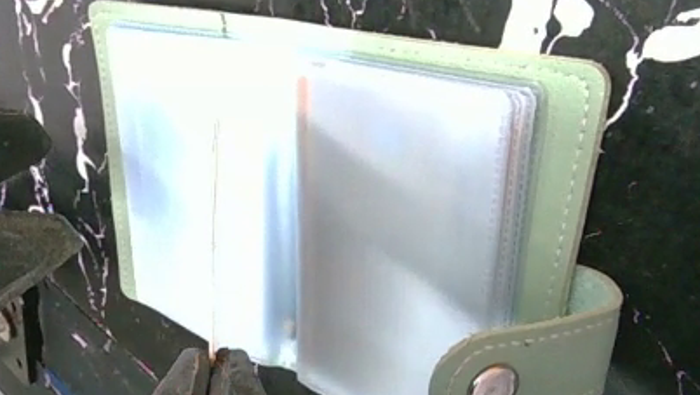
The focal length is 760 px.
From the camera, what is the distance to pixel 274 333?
215mm

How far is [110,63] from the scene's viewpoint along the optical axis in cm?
24.1

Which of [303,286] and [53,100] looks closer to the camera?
[303,286]

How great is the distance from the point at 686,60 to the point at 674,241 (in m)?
0.033

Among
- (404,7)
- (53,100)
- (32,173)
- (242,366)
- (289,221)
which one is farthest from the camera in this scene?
(32,173)

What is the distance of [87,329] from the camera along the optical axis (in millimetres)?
330

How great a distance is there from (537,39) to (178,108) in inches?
4.23

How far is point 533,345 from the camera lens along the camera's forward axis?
0.135 m

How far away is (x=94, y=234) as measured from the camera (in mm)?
297

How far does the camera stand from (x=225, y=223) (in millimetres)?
214

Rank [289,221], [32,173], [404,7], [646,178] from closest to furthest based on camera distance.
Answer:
[646,178], [404,7], [289,221], [32,173]

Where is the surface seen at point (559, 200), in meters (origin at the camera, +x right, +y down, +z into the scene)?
(0.040, 0.001, 0.155)

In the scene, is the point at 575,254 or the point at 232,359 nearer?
the point at 232,359

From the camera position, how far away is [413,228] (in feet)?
0.568

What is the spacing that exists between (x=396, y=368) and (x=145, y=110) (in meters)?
0.110

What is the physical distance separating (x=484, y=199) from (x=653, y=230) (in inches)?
1.24

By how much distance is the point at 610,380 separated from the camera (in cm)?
16.4

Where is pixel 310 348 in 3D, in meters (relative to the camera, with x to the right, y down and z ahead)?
(-0.011, 0.042, 0.208)

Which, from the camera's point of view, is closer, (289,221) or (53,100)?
(289,221)

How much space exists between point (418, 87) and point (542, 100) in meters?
0.025

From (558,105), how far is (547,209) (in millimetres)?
20

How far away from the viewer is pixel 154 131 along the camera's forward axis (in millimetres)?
231

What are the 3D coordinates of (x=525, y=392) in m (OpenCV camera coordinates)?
(0.031, 0.035, 0.138)
